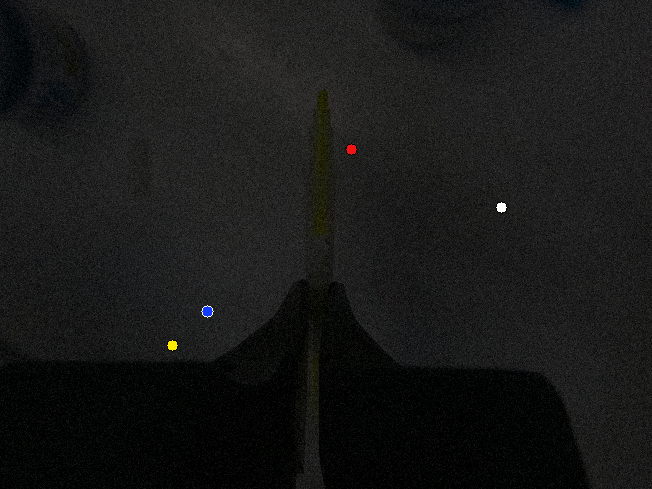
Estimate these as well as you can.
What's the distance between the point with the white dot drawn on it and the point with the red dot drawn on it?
Roughly 8.9 centimeters

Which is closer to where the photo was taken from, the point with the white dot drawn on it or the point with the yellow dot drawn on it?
The point with the white dot drawn on it

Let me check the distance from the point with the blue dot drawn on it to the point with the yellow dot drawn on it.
Roughly 3.5 centimeters

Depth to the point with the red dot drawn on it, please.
Roughly 21.9 centimeters

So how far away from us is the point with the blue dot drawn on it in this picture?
Roughly 24.8 centimeters

